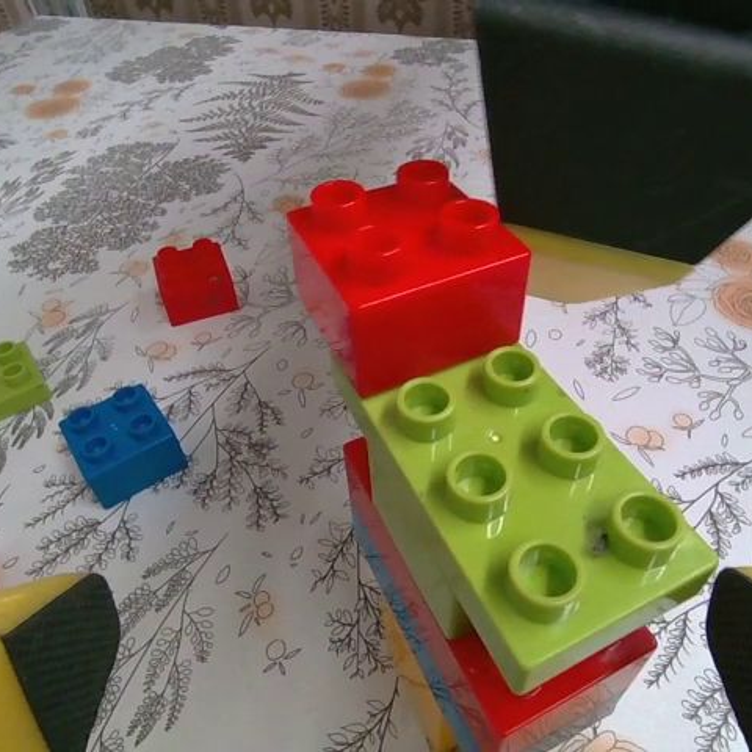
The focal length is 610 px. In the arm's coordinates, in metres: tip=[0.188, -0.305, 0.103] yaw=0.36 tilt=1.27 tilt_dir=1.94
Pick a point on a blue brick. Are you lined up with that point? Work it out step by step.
Blue brick: at (122, 442)
Going straight down, the gripper lands at: (410, 600)
Gap right in the picture ≈ -0.099 m
Gap up in the picture ≈ 0.091 m
Picture right, in the arm's axes = (cos(yaw), sin(yaw)) = (cos(0.36), sin(0.36)) = (0.936, 0.352)
Picture up, in the arm's axes = (-sin(yaw), cos(yaw)) = (-0.352, 0.936)
Move = gap right × picture right + gap up × picture up = -0.099 × (0.936, 0.352) + 0.091 × (-0.352, 0.936) = (-0.125, 0.050) m
Target = tip + move = (0.188, -0.305) + (-0.125, 0.050) = (0.063, -0.255) m
Distance to move = √((-0.125)² + 0.050²) = 0.135 m
Lined up (within 0.02 m)? 0.135 ≥ 0.02, so no
